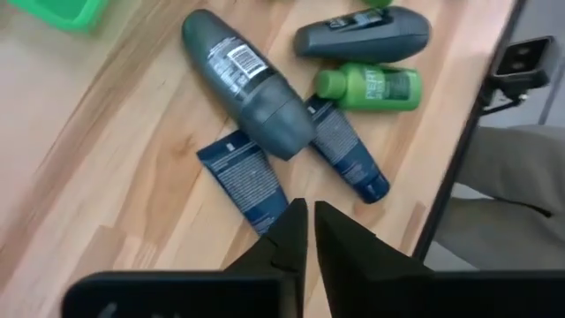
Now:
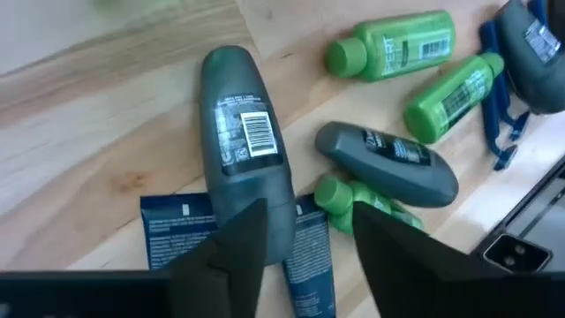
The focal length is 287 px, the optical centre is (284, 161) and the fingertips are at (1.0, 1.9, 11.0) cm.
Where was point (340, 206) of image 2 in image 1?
[338, 89]
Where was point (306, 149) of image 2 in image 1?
[293, 60]
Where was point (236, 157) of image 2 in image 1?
[240, 84]
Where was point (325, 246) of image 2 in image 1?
[346, 126]
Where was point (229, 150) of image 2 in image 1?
[233, 83]
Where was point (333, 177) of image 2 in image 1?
[324, 71]
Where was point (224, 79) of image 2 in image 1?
[202, 39]
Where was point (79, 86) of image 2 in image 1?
[115, 99]
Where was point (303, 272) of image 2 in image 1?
[339, 152]
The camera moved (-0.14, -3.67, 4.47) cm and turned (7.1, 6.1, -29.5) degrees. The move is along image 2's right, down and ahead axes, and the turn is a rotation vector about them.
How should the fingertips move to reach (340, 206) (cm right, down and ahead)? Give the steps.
Same point in image 1: (338, 89)
Lens distortion: small
Without the rotation = (338, 89) rotated by (-7.1, -6.1, 29.5) degrees = (326, 152)
Parallax in y = 152 - 206 = -54 px
Pixels from centre = 152 - 161 = -9 px
Depth = (focal length * move down - pixels from centre * move ahead) / parallax = (287 * (-3.67) - (-9) * 4.47) / (-54) = (-1053.29 - (-40.23)) / (-54) = -1013.06 / (-54) = 18.8 cm
Right of the camera = (x - centre x) * depth / focal length = (340 - 284) * 18.8 / 287 = 3.7 cm
Down from the camera = (y - centre y) * depth / focal length = (206 - 161) * 18.8 / 287 = 2.9 cm
Offset = (right, down, depth) - fingertips = (3.7, 2.9, 18.8) - (1.0, 1.9, 11.0) = (2.7, 1.0, 7.8) cm
Between the fingers? no
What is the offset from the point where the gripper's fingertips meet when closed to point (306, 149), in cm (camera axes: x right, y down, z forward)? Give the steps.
Same point in image 1: (293, 60)
Lens distortion: small
Without the rotation = (293, 60) rotated by (-7.1, -6.1, 29.5) degrees = (302, 107)
Parallax in y = 107 - 149 = -42 px
Pixels from centre = 107 - 161 = -54 px
Depth = (focal length * move down - pixels from centre * move ahead) / parallax = (287 * (-3.67) - (-54) * 4.47) / (-42) = (-1053.29 - (-241.38)) / (-42) = -811.91 / (-42) = 19.3 cm
Right of the camera = (x - centre x) * depth / focal length = (306 - 284) * 19.3 / 287 = 1.5 cm
Down from the camera = (y - centre y) * depth / focal length = (149 - 161) * 19.3 / 287 = -0.8 cm
Offset = (right, down, depth) - fingertips = (1.5, -0.8, 19.3) - (1.0, 1.9, 11.0) = (0.5, -2.7, 8.3) cm
Between the fingers? no
